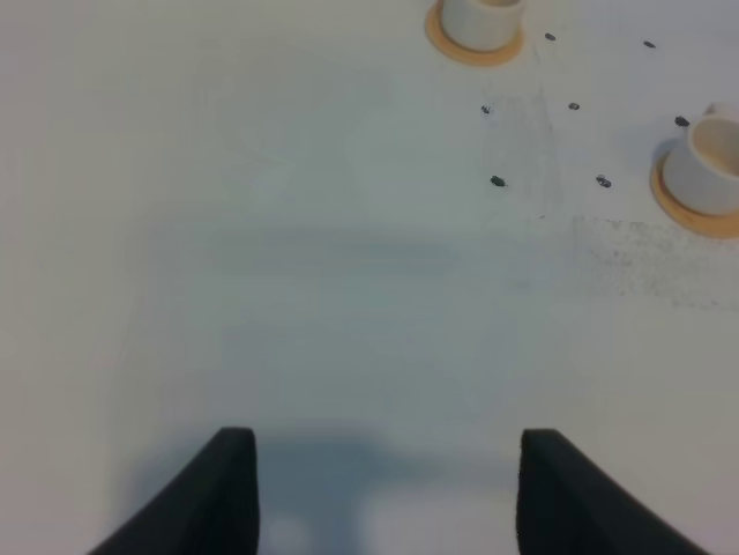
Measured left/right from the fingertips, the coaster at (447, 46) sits 47 millimetres right.
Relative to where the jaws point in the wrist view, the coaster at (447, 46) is 35 millimetres up.
